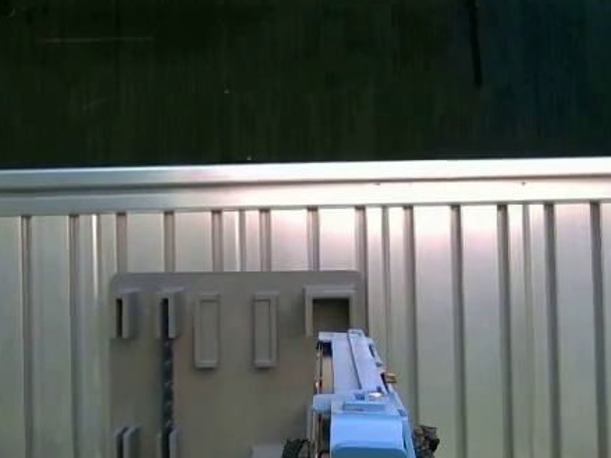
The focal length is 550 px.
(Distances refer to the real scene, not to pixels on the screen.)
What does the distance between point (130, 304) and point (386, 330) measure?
8.10 inches

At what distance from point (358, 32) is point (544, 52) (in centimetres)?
44.3

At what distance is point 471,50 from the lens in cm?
128.3

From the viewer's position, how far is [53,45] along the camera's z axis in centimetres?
129.2

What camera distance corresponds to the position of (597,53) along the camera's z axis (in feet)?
4.21

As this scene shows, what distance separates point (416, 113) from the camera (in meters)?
1.28

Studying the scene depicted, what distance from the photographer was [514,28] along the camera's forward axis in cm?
128.3

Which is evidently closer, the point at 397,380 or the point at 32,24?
the point at 397,380

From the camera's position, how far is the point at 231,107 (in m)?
1.28

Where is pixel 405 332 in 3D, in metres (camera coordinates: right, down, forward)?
(0.083, 0.086, 0.456)

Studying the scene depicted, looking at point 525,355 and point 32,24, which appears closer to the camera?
point 525,355

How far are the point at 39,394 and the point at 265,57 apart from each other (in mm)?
996

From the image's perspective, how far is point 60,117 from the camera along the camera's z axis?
1.29 m

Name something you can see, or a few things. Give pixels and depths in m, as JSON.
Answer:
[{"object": "bench", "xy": [575, 311], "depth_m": 0.454}, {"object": "grey stand", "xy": [227, 366], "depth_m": 0.445}, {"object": "disk", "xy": [359, 428], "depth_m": 0.135}]

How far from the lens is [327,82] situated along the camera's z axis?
128.5cm

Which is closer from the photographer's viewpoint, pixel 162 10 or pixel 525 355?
pixel 525 355

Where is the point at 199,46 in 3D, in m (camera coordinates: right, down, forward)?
(-0.245, -0.423, 1.289)

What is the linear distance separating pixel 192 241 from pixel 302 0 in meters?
1.00
